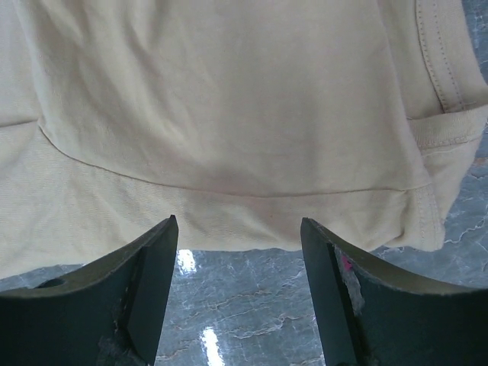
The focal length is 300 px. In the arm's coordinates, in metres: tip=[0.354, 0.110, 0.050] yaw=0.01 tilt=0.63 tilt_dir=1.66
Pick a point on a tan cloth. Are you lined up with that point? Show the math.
Tan cloth: at (242, 118)
Where the gripper would land if it went straight down: (241, 208)
Error right in the picture ~ 0.001 m
Error up in the picture ~ 0.051 m
Picture right, in the arm's axes = (cos(yaw), sin(yaw)) = (cos(0.01), sin(0.01)) = (1.000, 0.010)
Picture up, in the arm's axes = (-sin(yaw), cos(yaw)) = (-0.010, 1.000)
Move = error right * picture right + error up * picture up = 0.001 * (1.000, 0.010) + 0.051 * (-0.010, 1.000) = (0.000, 0.051) m
Target = tip + move = (0.354, 0.110) + (0.000, 0.051) = (0.354, 0.161) m
Distance to move = sqrt(0.000**2 + 0.051**2) = 0.051 m
Lined up (within 0.02 m)? 0.051 >= 0.02, so no
